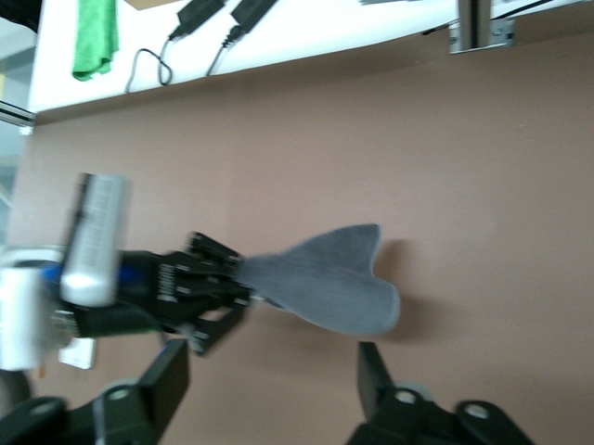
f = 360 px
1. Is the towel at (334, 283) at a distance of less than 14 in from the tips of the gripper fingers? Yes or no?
yes
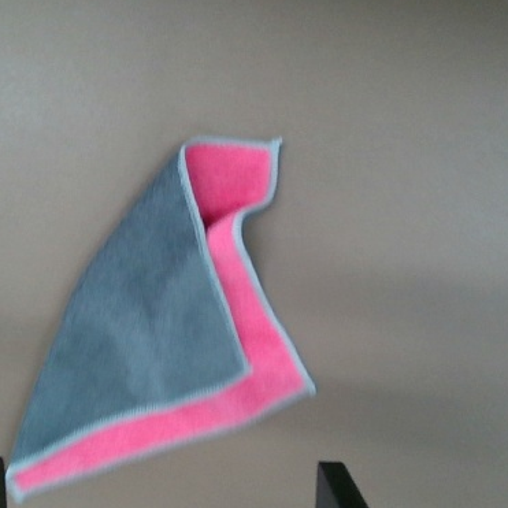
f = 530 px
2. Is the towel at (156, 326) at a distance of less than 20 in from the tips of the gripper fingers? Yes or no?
yes
